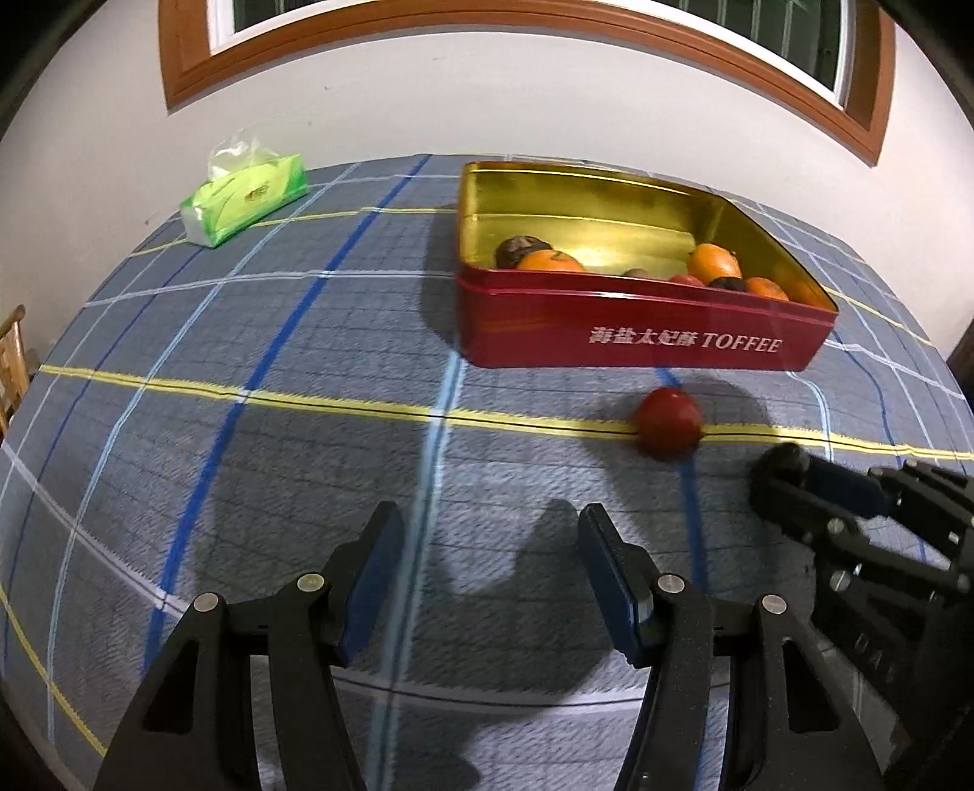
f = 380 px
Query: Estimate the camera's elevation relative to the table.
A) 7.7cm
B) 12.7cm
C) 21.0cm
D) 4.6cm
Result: B
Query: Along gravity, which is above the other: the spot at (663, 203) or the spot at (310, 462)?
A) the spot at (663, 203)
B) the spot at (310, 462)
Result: A
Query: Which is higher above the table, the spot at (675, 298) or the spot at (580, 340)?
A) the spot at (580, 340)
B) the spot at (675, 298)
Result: B
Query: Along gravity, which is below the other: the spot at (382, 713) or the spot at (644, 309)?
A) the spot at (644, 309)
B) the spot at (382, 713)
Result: B
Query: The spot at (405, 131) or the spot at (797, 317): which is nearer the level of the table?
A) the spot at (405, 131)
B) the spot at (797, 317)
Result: A
